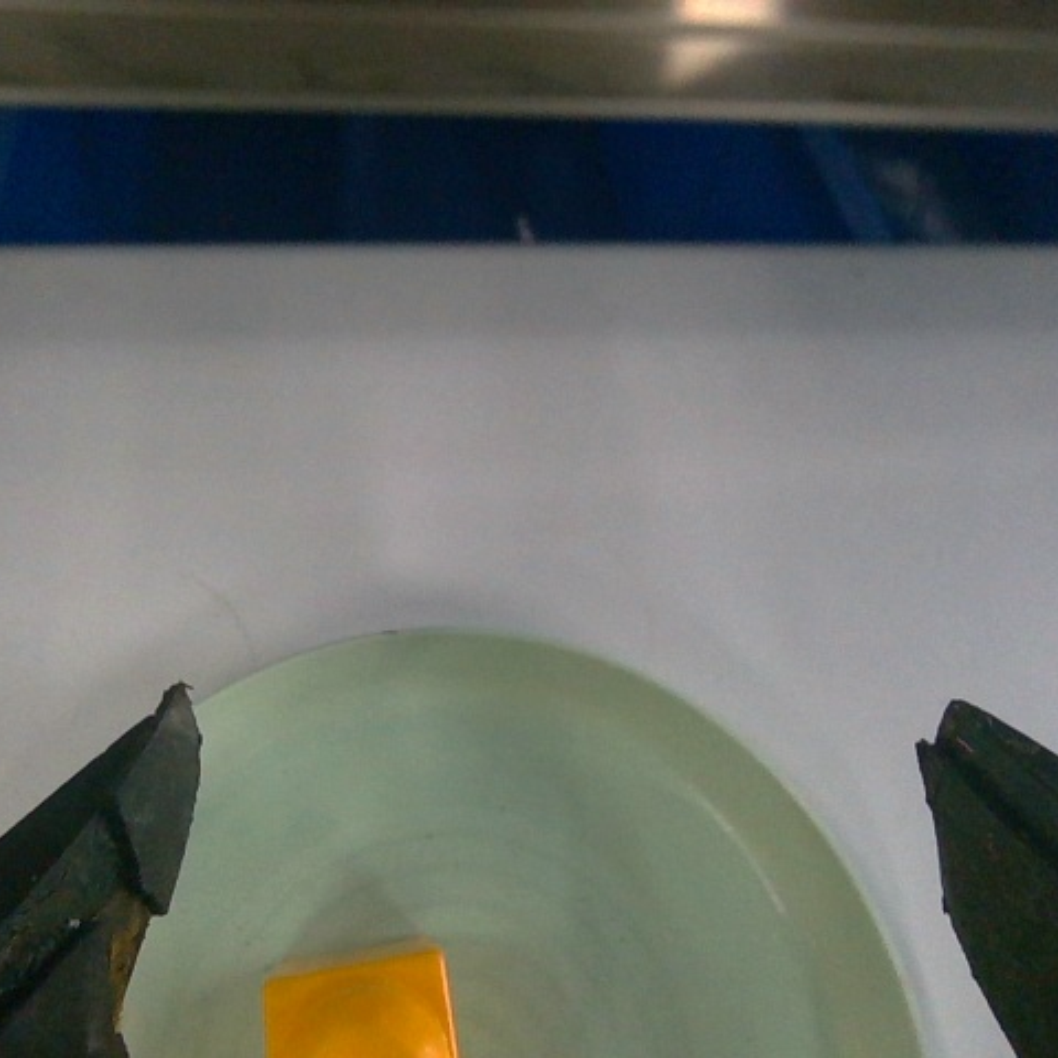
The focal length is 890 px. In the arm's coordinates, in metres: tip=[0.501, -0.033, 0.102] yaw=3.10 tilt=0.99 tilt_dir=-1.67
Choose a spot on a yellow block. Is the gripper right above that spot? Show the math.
Yellow block: pixel (360, 1006)
Going straight down, the gripper lands at: (481, 859)
Error right in the image ≈ -0.023 m
Error up in the image ≈ -0.027 m
Image right, in the arm's axes = (cos(yaw), sin(yaw)) = (cos(3.10), sin(3.10)) = (-0.999, 0.042)
Image up, in the arm's axes = (-sin(yaw), cos(yaw)) = (-0.042, -0.999)
Move = error right × image right + error up × image up = -0.023 × (-0.999, 0.042) + (-0.027) × (-0.042, -0.999) = (0.024, 0.026) m
Goal = tip + move = (0.501, -0.033) + (0.024, 0.026) = (0.525, -0.007) m
Length of the move = √(0.024² + 0.026²) = 0.035 m
Lined up (within 0.02 m)? 0.035 ≥ 0.02, so no
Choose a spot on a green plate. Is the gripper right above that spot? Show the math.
Green plate: pixel (679, 816)
Going straight down, the gripper lands at: (481, 859)
Error right in the image ≈ 0.045 m
Error up in the image ≈ 0.008 m
Image right, in the arm's axes = (cos(yaw), sin(yaw)) = (cos(3.10), sin(3.10)) = (-0.999, 0.042)
Image up, in the arm's axes = (-sin(yaw), cos(yaw)) = (-0.042, -0.999)
Move = error right × image right + error up × image up = 0.045 × (-0.999, 0.042) + 0.008 × (-0.042, -0.999) = (-0.045, -0.006) m
Goal = tip + move = (0.501, -0.033) + (-0.045, -0.006) = (0.456, -0.039) m
Length of the move = √((-0.045)² + (-0.006)²) = 0.045 m
Lined up (within 0.02 m)? 0.045 ≥ 0.02, so no
